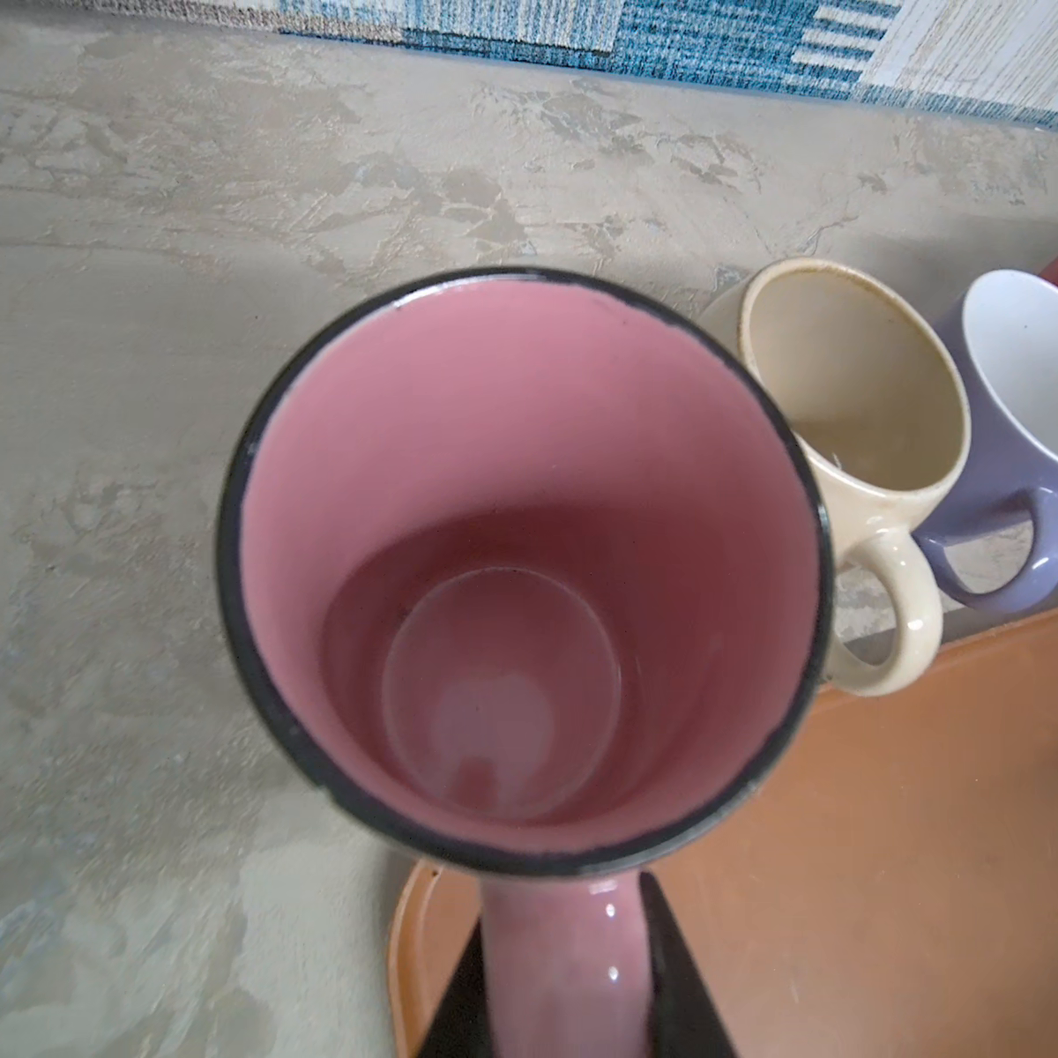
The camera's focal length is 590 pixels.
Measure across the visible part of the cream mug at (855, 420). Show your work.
Physical span: about 12.4 cm
Opposite edges: (797, 259), (937, 647)
Span in the image = sqrt((937 - 797)^2 + (647 - 259)^2) = 412 px
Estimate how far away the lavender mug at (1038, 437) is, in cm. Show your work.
Physical span: about 12.8 cm
Opposite edges: (1023, 608), (1053, 285)
Span in the image = sqrt((1053 - 1023)^2 + (608 - 285)^2) = 324 px
Distance from the camera = focal length * physical span / span in the image = 590 * 12.8 / 324 = 23.3 cm
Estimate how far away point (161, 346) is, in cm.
21.9
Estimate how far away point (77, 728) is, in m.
0.17
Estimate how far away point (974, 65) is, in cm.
47.2
